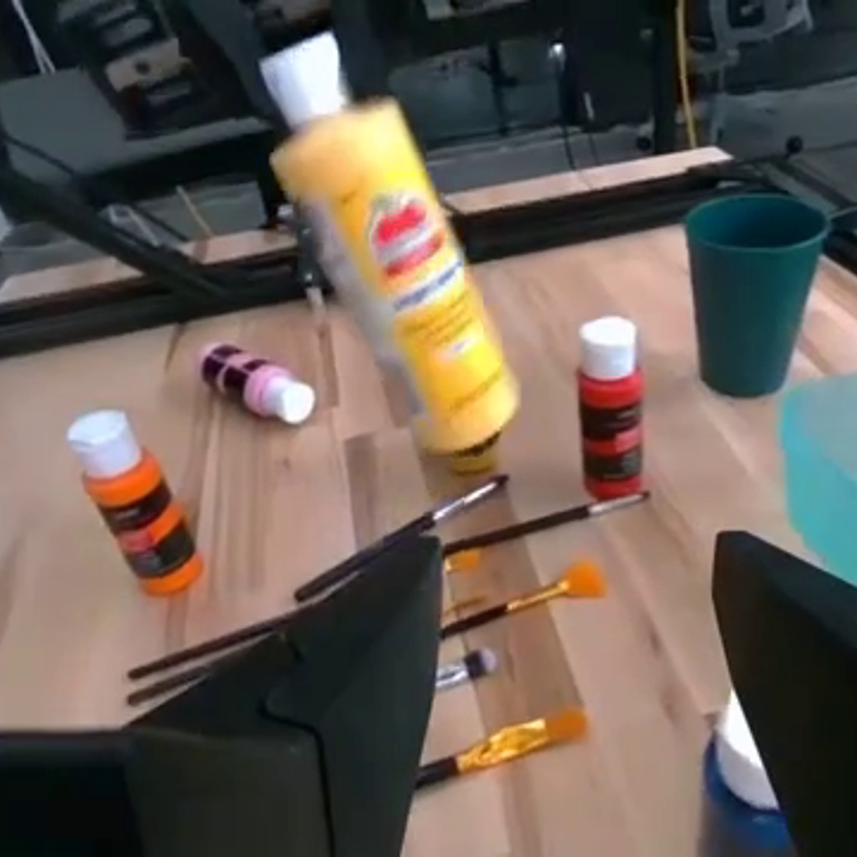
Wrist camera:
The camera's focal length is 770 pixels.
The horizontal offset in the image from the tool tip to the red bottle is 3.5 cm to the right.
Along the tool axis, the red bottle sits beyond the tool tip by 27.3 cm.
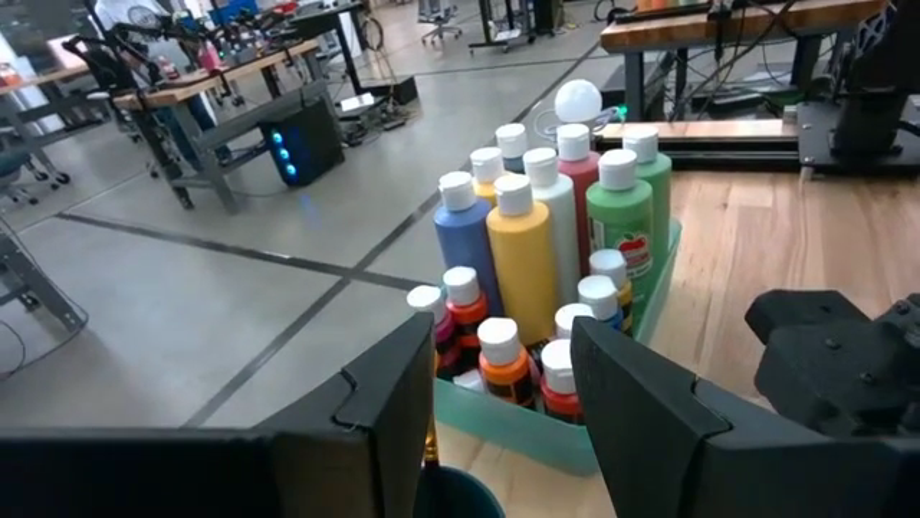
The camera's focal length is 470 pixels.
The horizontal offset in the image from the tool tip to the paint bottles at pixel x=539, y=246 is 4.7 cm to the right.
Along the tool axis, the paint bottles at pixel x=539, y=246 sits beyond the tool tip by 24.1 cm.
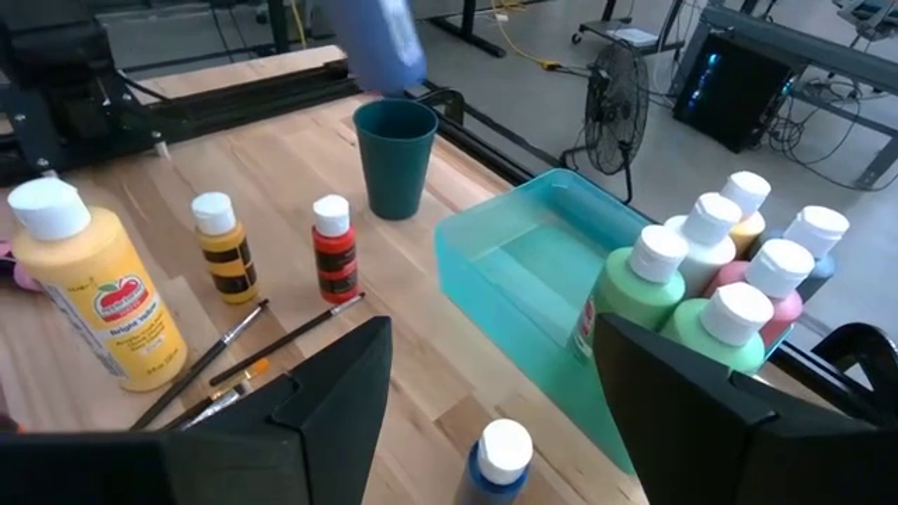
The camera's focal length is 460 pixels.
The horizontal offset in the image from the tool tip to the dark green cup at pixel x=396, y=155 is 7.0 cm to the left.
Along the tool axis, the dark green cup at pixel x=396, y=155 sits beyond the tool tip by 33.7 cm.
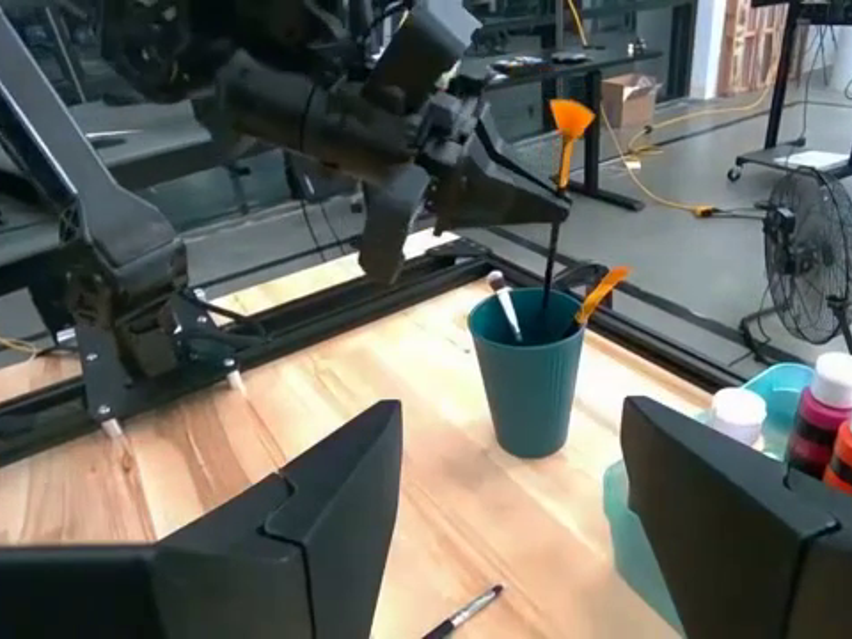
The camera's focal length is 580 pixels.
The horizontal offset in the image from the tool tip to the cup is 3.0 cm to the right.
Along the tool axis, the cup sits beyond the tool tip by 24.7 cm.
